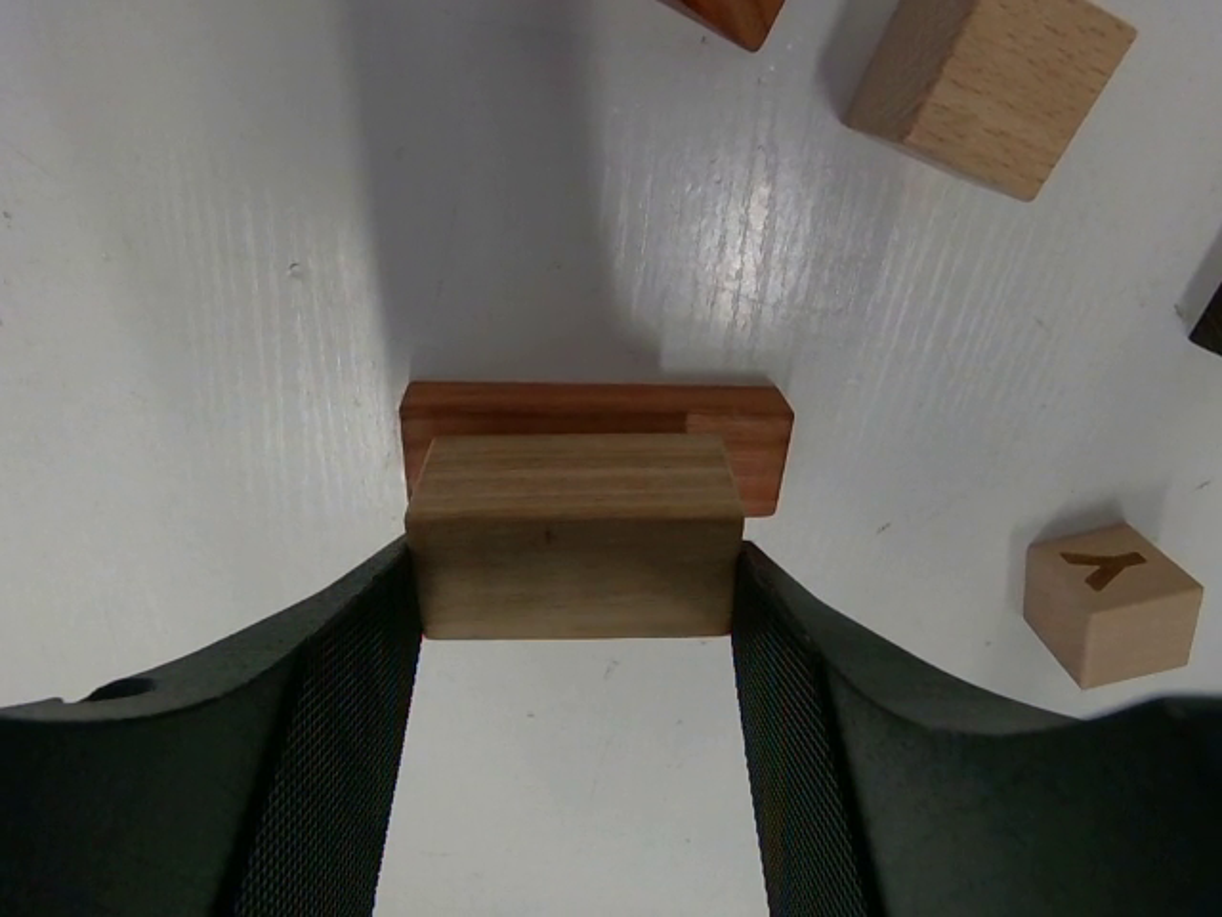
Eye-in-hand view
Horizontal direction for moving the cube seen at (982,86) to the brown wood block seen at (541,535)? (left/right)
=> left
Looking at the frame, which way is the brown wood block seen at (541,535) from the cube seen at (982,86), up or down?
=> down
Is the brown wood block seen at (541,535) too wide to be grasped by fingers that can open only to 5 cm?
=> no
